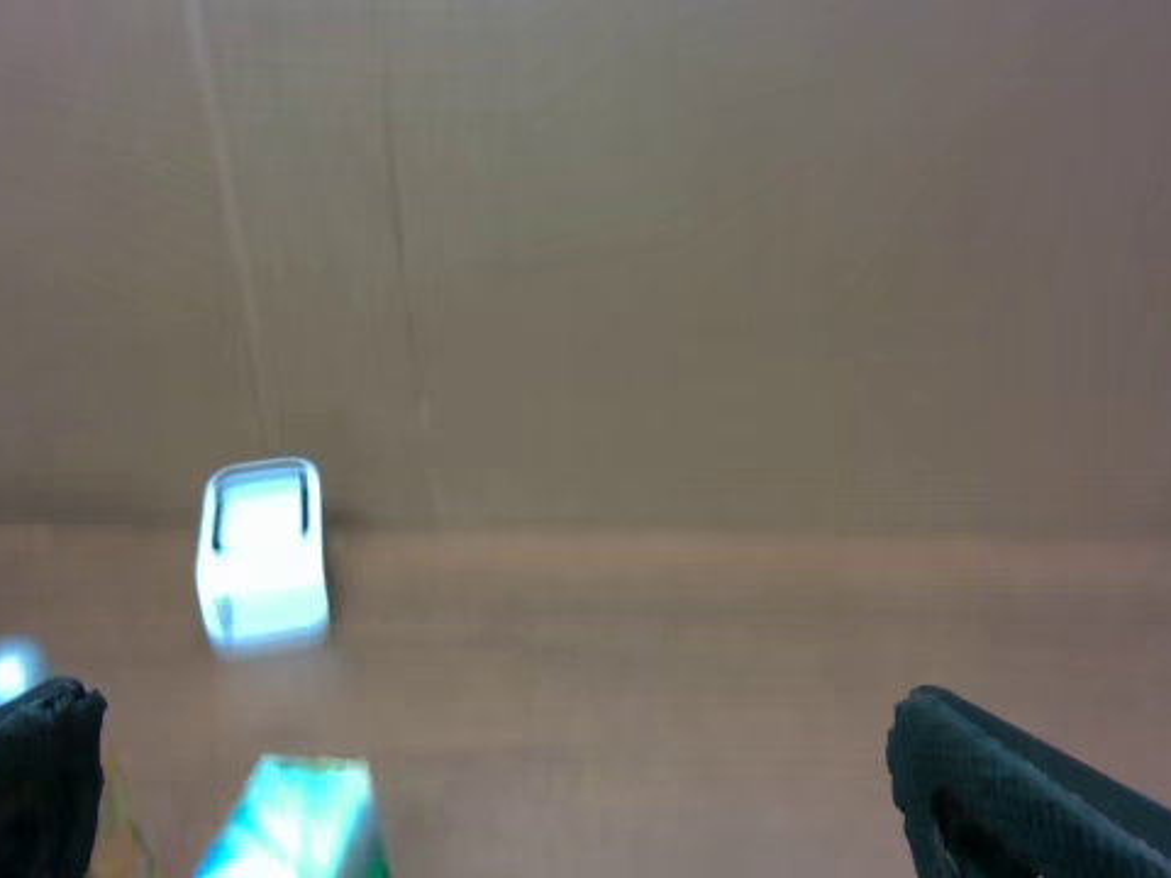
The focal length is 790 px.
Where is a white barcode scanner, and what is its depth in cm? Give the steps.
Position in the image: (259, 540)
Edges: (195, 560), (324, 551)
Size in the image = √((324 - 195)² + (560 - 551)²) = 129 px
True size ≈ 9.3 cm
Distance from the camera = focal length × true size / size in the image = 790 × 9.3 / 129 = 57.0 cm
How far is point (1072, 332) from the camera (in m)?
0.573
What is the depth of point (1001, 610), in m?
0.556
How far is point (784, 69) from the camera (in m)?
0.532
